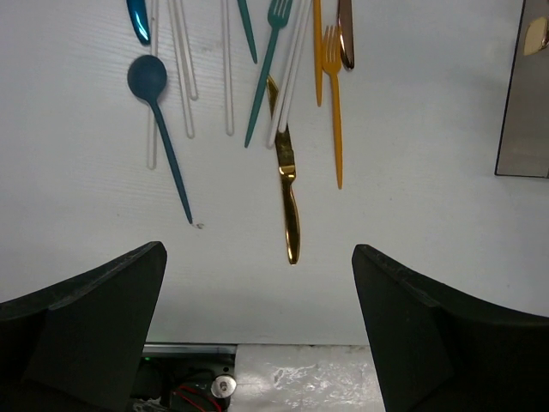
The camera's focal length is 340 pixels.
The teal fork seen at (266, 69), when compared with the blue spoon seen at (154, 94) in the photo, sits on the right.
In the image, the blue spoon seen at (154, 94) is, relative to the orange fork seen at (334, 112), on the left.
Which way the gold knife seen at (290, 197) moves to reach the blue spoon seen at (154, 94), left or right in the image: left.
